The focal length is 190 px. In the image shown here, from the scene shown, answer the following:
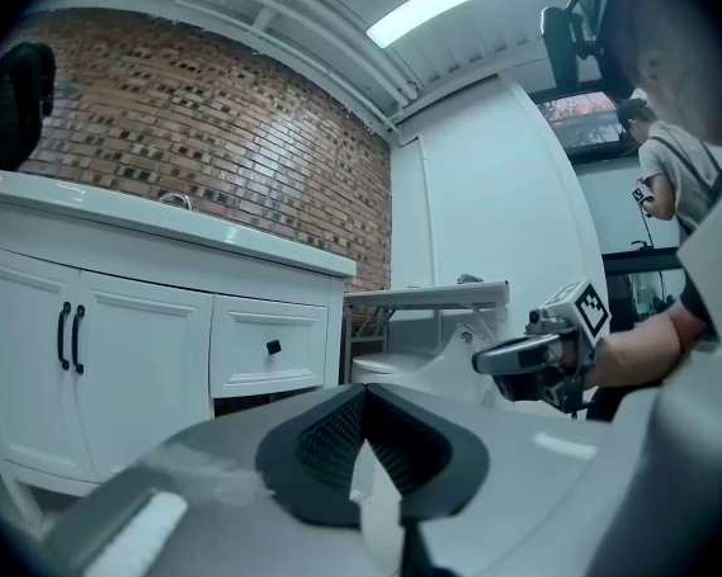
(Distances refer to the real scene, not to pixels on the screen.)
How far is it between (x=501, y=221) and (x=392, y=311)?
0.864m

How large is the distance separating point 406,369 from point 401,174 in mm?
1573

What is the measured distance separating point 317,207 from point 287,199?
191 millimetres

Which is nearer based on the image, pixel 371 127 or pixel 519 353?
pixel 519 353

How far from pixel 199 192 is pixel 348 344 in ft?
3.355

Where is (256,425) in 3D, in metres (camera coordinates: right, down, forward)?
(-0.037, 0.050, 0.056)

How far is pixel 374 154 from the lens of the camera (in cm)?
148.9

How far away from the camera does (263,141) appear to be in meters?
0.822

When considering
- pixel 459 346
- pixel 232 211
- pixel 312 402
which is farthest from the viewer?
pixel 232 211

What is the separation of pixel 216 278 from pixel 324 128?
53.93 inches

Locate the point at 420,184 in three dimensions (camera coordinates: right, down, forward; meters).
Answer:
(0.482, -0.832, 1.387)

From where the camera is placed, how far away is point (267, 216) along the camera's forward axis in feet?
2.787

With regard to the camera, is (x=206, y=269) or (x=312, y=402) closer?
(x=312, y=402)

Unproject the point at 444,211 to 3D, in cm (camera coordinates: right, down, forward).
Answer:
(58.6, -53.7, 122.3)

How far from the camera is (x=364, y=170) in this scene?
1368 millimetres

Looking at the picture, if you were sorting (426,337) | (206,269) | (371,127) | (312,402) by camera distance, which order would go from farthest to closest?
1. (371,127)
2. (426,337)
3. (206,269)
4. (312,402)

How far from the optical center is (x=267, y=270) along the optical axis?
42.0 centimetres

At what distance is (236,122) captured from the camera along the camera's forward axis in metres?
0.709

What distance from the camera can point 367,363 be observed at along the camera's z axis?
833 mm

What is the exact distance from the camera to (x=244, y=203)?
77.0cm

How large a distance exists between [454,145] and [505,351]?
169.1 cm

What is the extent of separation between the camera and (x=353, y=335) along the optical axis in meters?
1.043

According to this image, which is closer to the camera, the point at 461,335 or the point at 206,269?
the point at 206,269
